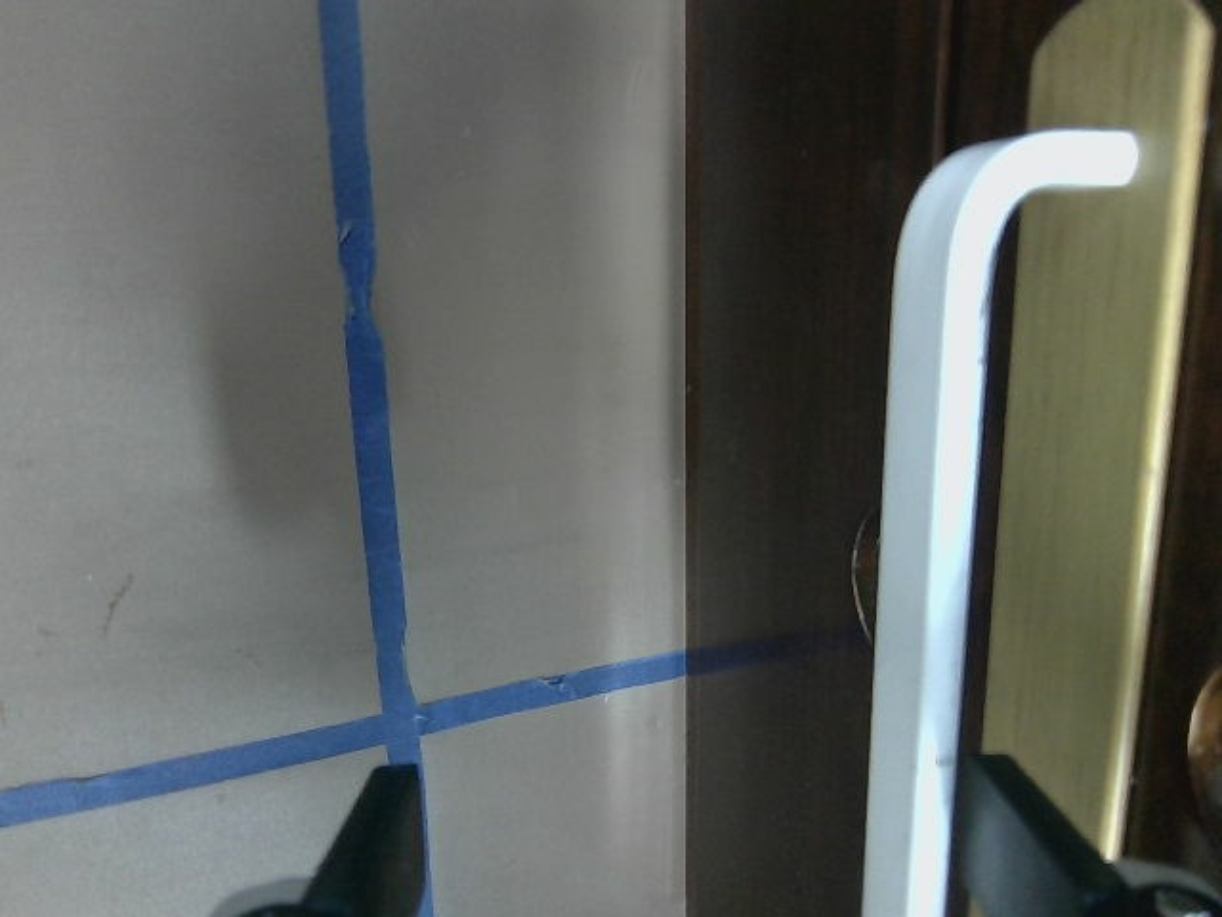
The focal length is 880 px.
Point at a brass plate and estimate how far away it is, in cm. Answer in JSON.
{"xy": [1087, 383], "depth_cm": 13.6}
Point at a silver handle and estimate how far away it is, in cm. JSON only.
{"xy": [936, 533], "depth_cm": 14.7}
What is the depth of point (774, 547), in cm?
24.2
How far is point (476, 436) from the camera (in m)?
0.26
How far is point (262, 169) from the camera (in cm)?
22.6
